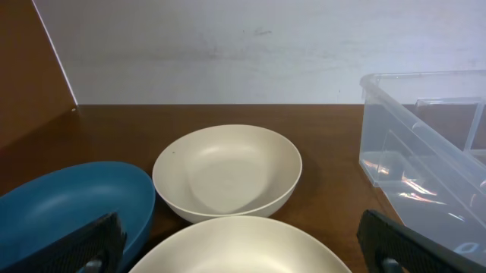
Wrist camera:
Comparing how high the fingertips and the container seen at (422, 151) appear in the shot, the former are lower.
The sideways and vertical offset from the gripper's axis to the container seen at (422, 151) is 17.3 centimetres right and 4.4 centimetres down.
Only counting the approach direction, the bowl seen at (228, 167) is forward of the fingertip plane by 26.6 centimetres.
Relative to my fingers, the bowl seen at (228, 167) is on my left.
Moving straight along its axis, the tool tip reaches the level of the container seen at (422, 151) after 13.5 centimetres.
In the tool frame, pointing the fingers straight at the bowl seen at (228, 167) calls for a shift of 2.4 centimetres left and 14.8 centimetres down.
